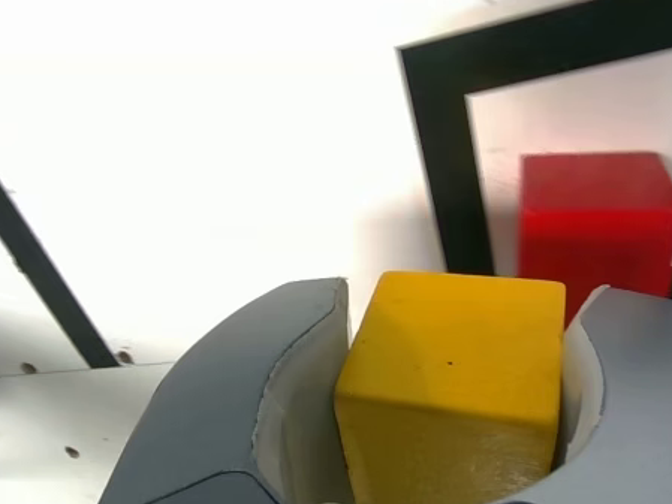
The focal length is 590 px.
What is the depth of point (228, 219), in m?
0.224
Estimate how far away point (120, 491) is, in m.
0.075
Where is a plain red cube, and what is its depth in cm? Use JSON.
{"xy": [600, 214], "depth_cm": 15.1}
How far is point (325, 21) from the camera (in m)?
0.174
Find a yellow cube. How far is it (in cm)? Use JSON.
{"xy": [448, 386], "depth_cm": 10.3}
